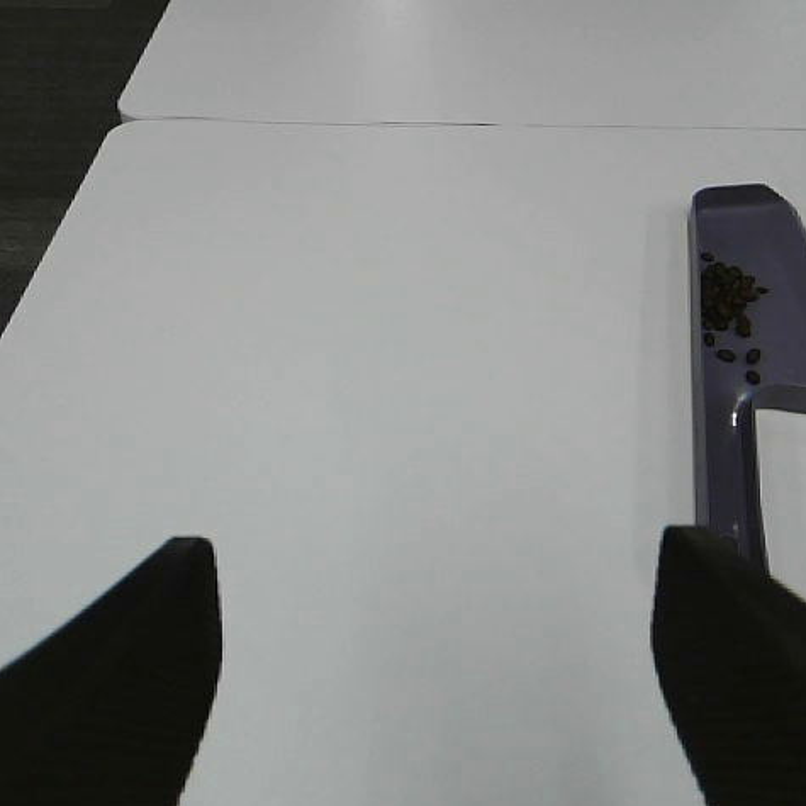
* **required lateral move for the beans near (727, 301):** Right.
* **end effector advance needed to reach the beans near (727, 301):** 39.8 centimeters.
